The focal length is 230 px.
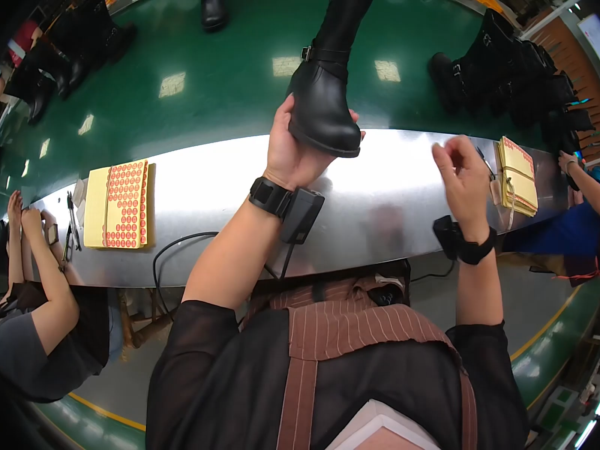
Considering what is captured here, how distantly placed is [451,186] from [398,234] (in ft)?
0.755

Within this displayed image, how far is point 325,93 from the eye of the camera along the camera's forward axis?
24.2 cm

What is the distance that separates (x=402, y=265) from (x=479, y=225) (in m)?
0.333

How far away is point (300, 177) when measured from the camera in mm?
282

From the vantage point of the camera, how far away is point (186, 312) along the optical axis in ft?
0.859

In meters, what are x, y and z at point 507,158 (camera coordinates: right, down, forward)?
(0.528, -0.170, 0.385)

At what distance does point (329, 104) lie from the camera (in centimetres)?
24.0

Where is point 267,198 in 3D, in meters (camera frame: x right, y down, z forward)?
(-0.040, -0.031, 0.275)

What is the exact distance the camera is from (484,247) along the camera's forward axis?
23.1cm

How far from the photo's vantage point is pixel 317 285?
1.339ft

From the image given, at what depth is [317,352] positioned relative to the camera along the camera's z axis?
18.9 centimetres

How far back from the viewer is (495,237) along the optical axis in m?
0.227

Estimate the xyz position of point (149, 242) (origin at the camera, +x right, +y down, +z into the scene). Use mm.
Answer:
(-265, 31, 341)

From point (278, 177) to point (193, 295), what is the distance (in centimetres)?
20.1

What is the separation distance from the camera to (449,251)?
294 mm
